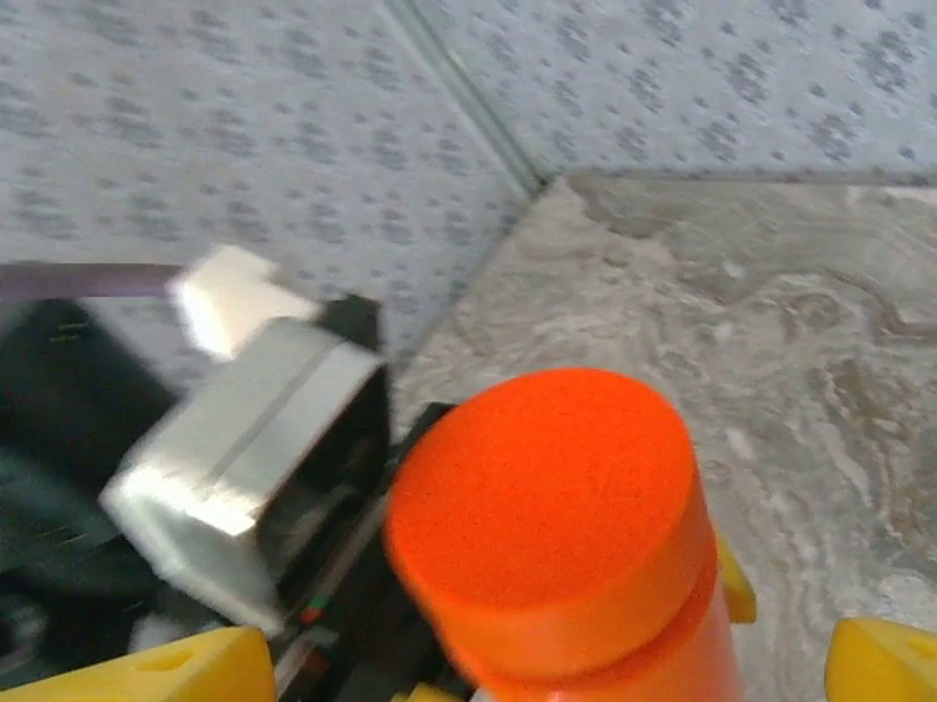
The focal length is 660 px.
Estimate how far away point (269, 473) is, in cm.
10.2
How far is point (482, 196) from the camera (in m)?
0.867
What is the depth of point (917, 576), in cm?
36.7
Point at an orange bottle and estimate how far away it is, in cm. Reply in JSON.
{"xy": [552, 544], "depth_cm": 9.2}
